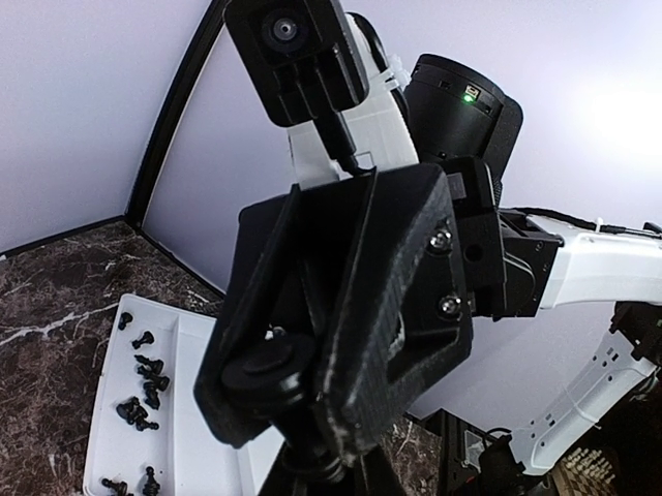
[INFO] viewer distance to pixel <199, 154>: 61.2cm
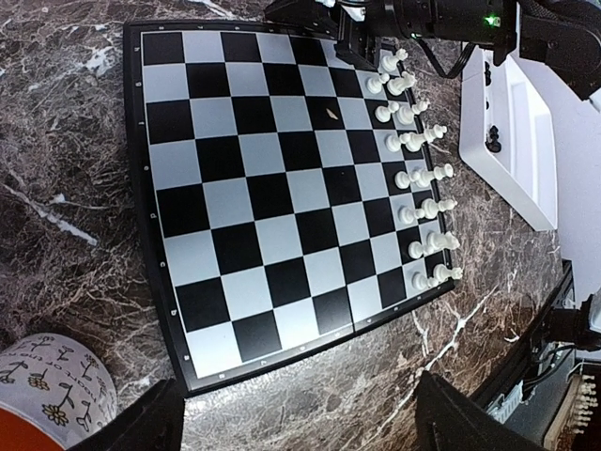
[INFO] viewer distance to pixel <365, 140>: 28.0cm
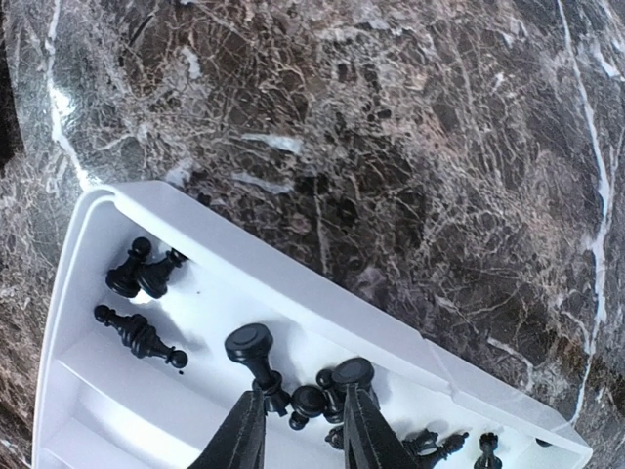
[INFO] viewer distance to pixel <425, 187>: 12.7cm
